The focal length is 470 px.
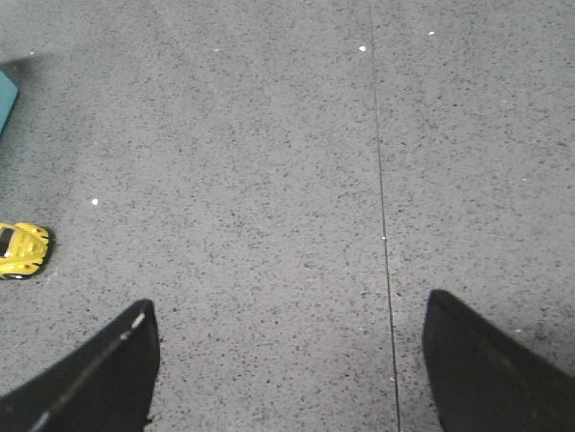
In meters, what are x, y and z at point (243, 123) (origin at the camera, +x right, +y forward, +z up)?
(-0.039, 0.423, 0.083)

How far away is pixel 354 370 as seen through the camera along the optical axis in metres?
0.302

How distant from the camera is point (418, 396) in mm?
285

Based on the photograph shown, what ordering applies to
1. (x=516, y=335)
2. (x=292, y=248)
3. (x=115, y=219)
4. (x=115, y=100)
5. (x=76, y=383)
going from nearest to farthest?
1. (x=76, y=383)
2. (x=516, y=335)
3. (x=292, y=248)
4. (x=115, y=219)
5. (x=115, y=100)

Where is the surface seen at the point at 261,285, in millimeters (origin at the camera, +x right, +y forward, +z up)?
(-19, 347, -50)

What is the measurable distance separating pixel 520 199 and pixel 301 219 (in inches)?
5.96

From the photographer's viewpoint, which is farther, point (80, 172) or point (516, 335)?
point (80, 172)

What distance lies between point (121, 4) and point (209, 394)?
1.533ft

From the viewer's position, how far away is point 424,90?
0.381 meters

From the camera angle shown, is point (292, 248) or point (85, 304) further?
point (85, 304)

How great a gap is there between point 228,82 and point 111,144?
0.421ft

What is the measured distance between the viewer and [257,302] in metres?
0.342

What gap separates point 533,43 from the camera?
1.212ft

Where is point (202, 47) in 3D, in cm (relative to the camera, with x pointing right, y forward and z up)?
(-8.8, 48.6, 17.3)

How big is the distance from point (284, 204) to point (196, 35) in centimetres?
23.9

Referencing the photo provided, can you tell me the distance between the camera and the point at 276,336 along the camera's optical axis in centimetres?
32.7

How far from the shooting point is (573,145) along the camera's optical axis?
12.76 inches

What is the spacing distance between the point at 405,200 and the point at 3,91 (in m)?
0.441

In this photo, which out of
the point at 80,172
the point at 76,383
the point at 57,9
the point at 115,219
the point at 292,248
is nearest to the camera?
the point at 76,383

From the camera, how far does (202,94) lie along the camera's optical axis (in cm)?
45.5

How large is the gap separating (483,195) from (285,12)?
0.904ft

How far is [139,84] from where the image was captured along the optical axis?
0.489 metres

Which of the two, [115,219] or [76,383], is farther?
[115,219]
